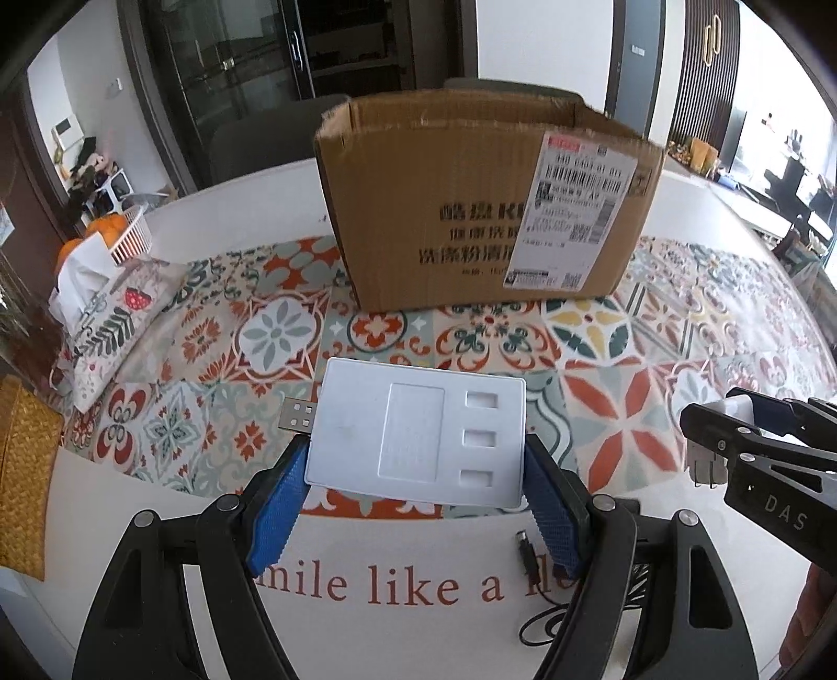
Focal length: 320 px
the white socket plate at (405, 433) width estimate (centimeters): 4.7
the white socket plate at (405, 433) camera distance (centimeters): 10.8
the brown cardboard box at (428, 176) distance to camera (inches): 6.5
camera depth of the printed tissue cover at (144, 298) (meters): 0.273
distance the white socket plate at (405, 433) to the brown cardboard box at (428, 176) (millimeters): 144
